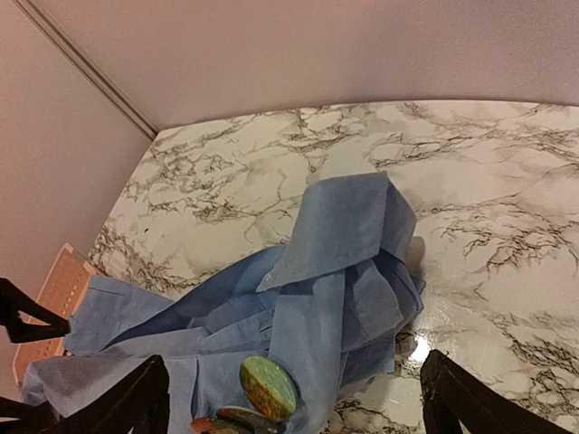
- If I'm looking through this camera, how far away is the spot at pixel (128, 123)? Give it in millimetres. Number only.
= 682
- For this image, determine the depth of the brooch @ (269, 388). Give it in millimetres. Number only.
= 156
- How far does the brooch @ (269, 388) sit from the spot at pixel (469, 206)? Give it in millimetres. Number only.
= 254
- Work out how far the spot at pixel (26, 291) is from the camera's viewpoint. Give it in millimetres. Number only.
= 485
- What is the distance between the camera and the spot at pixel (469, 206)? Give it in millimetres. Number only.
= 280
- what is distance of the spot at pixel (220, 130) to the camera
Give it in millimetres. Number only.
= 569
